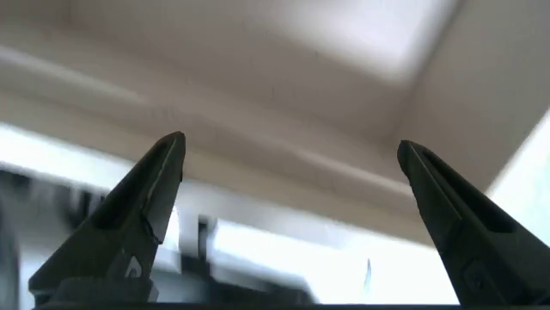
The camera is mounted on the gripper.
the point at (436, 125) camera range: 245 mm
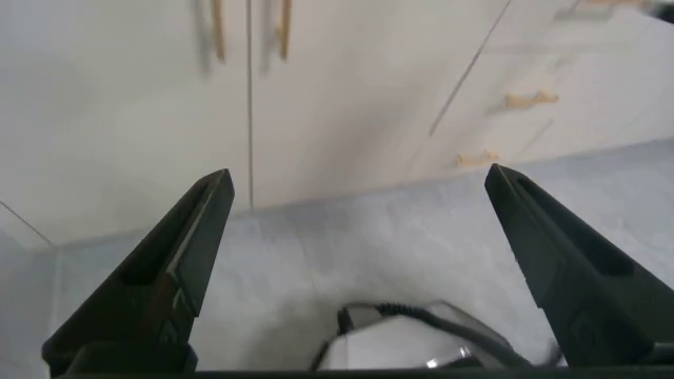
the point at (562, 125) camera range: 1059 mm
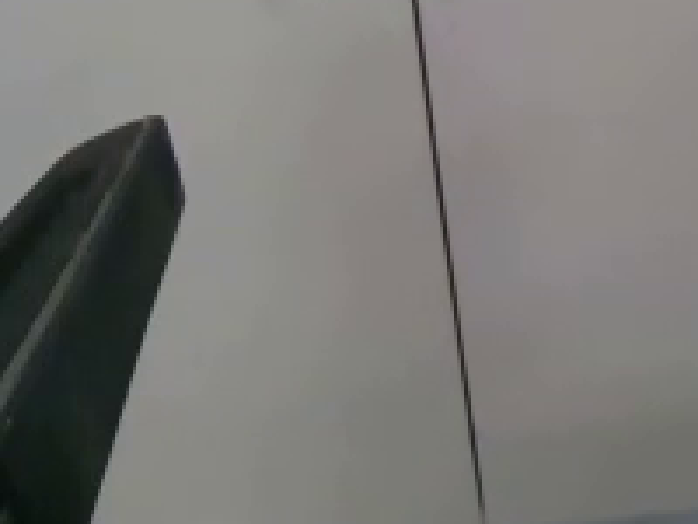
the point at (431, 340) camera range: 692 mm
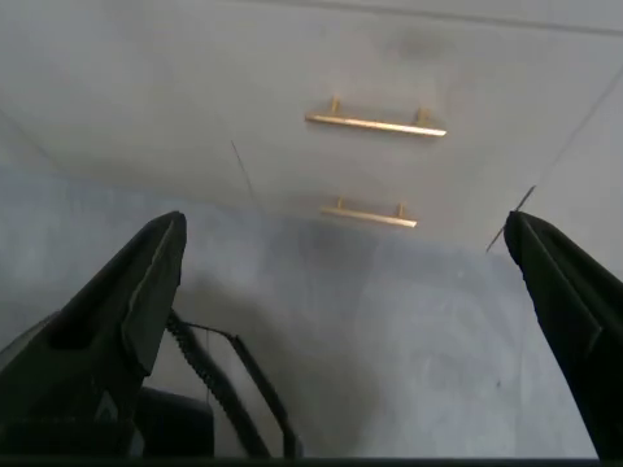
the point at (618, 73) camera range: 382 mm
